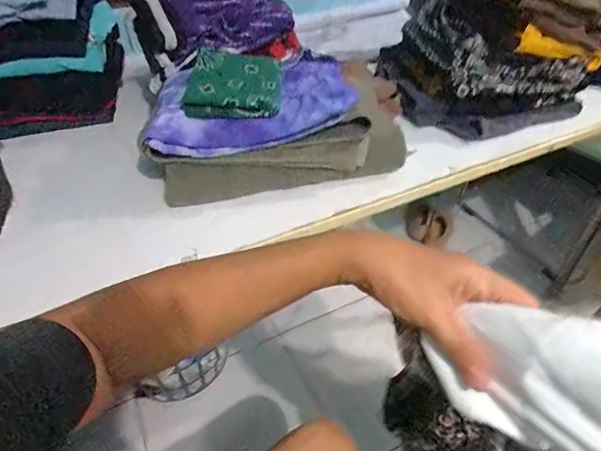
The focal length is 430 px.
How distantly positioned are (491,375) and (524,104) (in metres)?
0.54

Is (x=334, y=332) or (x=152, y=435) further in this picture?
(x=334, y=332)

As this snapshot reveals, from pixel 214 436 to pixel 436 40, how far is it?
89.6 cm

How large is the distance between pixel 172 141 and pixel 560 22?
0.56m

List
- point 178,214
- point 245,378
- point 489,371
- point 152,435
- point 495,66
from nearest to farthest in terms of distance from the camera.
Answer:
point 489,371
point 178,214
point 495,66
point 152,435
point 245,378

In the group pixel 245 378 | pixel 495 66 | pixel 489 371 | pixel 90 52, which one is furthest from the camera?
pixel 245 378

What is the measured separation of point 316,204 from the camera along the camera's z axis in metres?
0.61

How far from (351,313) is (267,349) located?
262mm

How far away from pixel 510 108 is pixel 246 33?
0.41m

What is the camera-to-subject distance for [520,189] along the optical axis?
1506 millimetres

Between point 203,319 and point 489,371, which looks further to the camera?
point 203,319

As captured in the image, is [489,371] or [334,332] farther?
[334,332]

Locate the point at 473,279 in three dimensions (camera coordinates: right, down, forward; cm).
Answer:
(10.7, 3.3, 26.4)

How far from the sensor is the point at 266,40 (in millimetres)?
632

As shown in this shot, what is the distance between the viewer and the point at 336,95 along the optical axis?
50.2 centimetres

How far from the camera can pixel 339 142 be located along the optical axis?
54.7 cm

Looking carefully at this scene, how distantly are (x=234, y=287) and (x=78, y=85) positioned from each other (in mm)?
512

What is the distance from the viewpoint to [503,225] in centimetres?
155.9

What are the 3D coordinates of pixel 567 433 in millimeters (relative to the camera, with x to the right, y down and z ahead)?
(141, 110, 227)

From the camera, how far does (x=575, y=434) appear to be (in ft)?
0.73

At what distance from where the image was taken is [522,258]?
1.56 metres

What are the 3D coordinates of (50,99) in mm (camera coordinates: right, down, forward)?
(-362, -183, 620)

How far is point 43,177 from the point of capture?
70.8 centimetres
